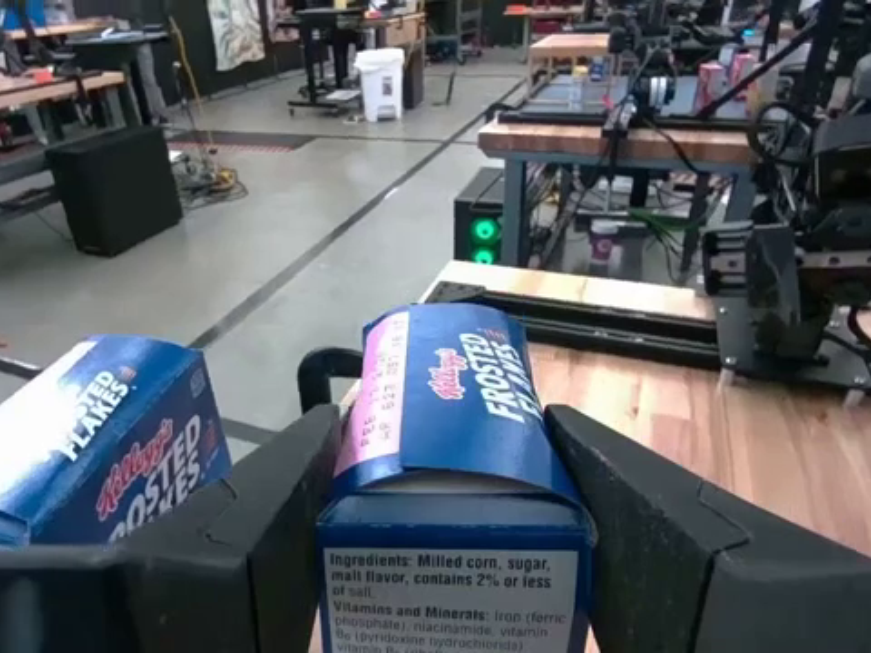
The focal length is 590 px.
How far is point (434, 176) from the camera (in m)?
4.317
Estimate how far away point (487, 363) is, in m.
0.108
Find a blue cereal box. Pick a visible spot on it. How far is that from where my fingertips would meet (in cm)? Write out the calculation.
Where the fingertips would meet: at (450, 434), depth ≈ 11.0 cm
Blue cereal box: at (454, 528), depth ≈ 8.1 cm
Ahead = object depth − fingertip depth = 8.1 − 11.0 = -2.9 cm
Right of the fingertips ≈ -0.2 cm
Down from the fingertips ≈ 0.8 cm
Straight-line distance = √(ahead² + right² + down²) = √((-2.9)² + (-0.2)² + 0.8²) = 3.0 cm
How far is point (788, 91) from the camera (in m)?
1.490
